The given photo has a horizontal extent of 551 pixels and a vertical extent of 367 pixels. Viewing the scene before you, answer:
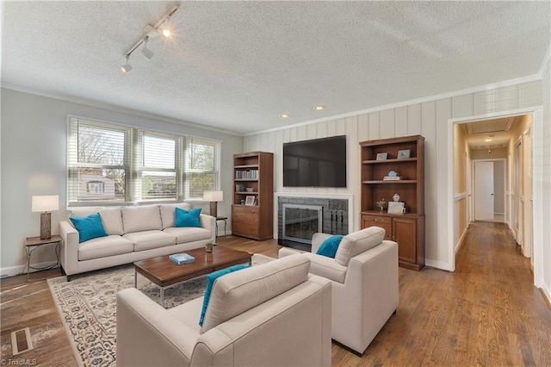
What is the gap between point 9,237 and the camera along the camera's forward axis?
3.44 metres

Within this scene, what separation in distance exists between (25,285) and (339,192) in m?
4.80

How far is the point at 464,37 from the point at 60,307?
4675 millimetres

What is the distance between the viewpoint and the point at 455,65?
2814 millimetres

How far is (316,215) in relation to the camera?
505cm

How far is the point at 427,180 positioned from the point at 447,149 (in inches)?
20.5

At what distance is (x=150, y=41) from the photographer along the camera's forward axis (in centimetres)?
238

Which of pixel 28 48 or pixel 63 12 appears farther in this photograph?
pixel 28 48

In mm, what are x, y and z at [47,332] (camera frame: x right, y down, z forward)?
(-1937, 1270, 2133)

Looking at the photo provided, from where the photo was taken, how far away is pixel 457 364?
1.76 meters

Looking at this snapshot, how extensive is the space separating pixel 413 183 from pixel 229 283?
3662mm

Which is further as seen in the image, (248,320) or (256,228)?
(256,228)

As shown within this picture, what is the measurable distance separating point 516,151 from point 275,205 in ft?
17.7

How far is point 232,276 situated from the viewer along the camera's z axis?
1.13m

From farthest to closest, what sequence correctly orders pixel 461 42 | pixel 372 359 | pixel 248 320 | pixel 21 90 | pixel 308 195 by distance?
pixel 308 195
pixel 21 90
pixel 461 42
pixel 372 359
pixel 248 320

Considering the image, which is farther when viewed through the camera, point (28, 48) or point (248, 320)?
point (28, 48)

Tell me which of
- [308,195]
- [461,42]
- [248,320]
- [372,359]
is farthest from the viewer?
[308,195]

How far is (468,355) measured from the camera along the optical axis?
72.8 inches

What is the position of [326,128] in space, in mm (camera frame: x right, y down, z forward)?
(1033, -1103, 5059)

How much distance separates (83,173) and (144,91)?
1.76 m

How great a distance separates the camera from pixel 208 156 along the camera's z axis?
595 centimetres

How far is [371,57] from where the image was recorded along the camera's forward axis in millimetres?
2621

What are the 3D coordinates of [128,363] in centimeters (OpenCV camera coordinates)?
(-78, 96, 134)
